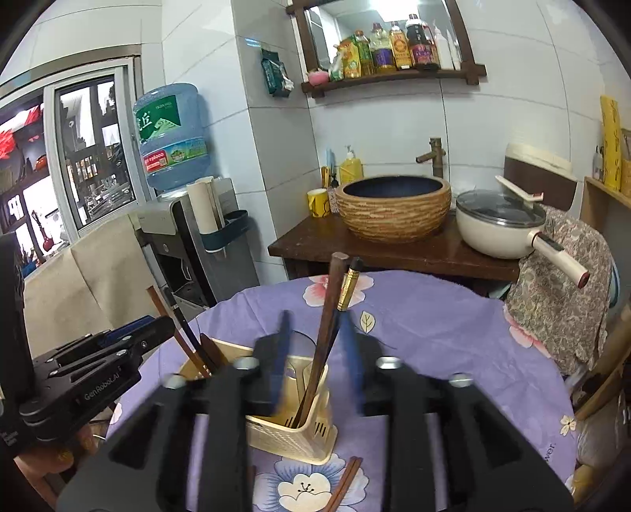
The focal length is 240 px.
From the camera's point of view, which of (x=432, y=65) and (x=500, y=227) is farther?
(x=432, y=65)

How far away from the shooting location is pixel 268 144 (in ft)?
2.594

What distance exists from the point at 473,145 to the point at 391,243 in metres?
0.561

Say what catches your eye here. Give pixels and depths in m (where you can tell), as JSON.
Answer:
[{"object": "holder", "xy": [300, 432], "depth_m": 0.140}, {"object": "brown chopstick", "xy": [327, 316]}, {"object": "black gold-banded chopstick", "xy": [348, 287]}]

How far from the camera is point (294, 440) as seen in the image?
6.20 inches

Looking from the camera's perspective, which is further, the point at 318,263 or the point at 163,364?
the point at 318,263

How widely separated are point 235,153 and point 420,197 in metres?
0.634

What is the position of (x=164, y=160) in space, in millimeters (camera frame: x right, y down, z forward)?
(-504, -313, 653)

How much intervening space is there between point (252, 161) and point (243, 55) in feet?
1.318

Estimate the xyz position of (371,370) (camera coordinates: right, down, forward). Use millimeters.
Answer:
(20, 41, 77)

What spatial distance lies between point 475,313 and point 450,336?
78 mm

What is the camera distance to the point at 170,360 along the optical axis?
1.281ft

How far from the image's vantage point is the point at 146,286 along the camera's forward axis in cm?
86.3

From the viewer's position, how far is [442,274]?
0.563 m

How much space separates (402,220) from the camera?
610 mm

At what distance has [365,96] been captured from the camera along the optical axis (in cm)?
84.1

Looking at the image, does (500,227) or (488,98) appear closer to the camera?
(500,227)

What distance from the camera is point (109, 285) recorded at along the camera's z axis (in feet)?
2.319
